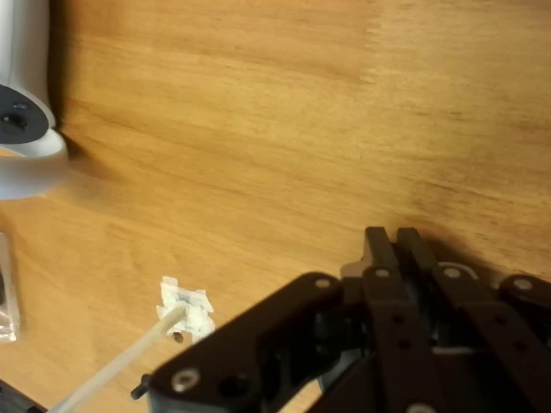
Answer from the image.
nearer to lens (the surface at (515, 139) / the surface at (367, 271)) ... The surface at (367, 271)
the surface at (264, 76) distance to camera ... 21 cm
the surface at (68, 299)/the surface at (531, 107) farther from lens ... The surface at (68, 299)
